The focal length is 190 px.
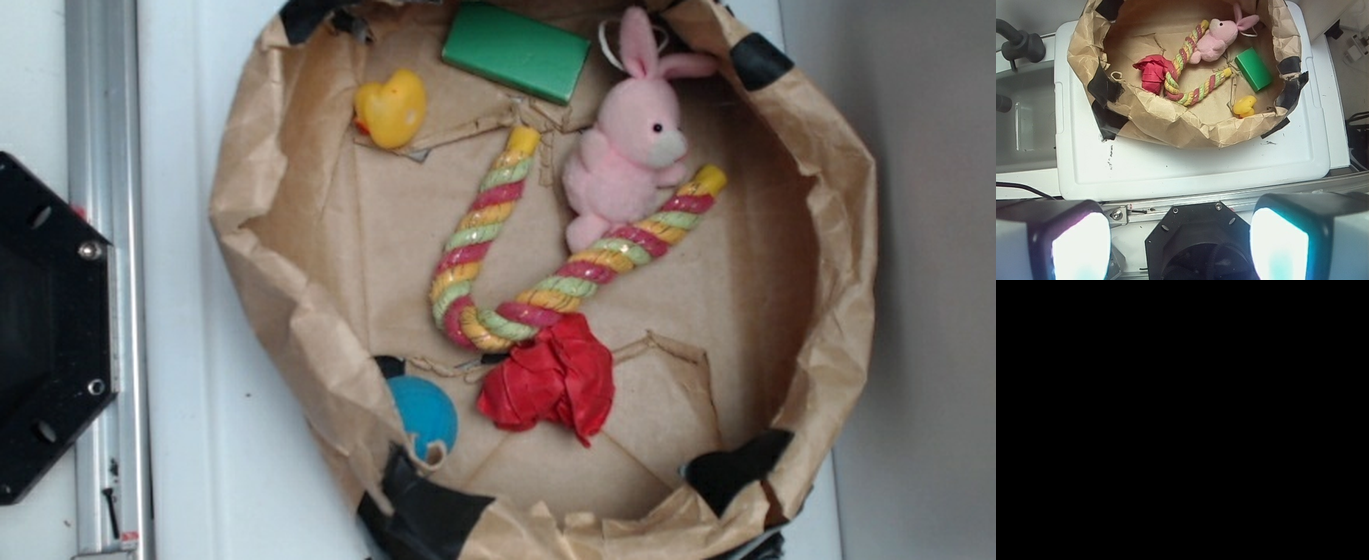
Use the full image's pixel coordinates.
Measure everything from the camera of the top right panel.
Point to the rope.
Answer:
(1178, 62)

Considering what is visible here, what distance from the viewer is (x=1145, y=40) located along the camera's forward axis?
301mm

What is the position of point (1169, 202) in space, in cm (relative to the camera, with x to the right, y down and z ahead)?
(-2.0, 9.4, 28.9)

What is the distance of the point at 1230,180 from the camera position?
29.2 centimetres

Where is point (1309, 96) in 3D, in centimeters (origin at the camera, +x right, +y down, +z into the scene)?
(20.4, -7.1, 30.9)

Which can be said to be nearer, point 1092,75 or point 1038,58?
point 1092,75

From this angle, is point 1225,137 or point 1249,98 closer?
point 1225,137

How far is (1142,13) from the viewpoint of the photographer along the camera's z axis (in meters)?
0.284

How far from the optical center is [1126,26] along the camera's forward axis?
0.294 meters

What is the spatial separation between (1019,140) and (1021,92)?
88 mm

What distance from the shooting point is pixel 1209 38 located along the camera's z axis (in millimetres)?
271

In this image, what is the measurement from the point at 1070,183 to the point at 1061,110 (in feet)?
0.390

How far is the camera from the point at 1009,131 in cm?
31.3

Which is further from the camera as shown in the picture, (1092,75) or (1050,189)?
(1050,189)

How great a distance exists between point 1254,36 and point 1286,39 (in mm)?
63

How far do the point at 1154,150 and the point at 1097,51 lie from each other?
0.152 m

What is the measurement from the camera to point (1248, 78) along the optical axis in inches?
11.42

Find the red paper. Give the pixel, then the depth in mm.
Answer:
(1152, 71), 256 mm

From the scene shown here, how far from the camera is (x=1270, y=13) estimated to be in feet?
0.681
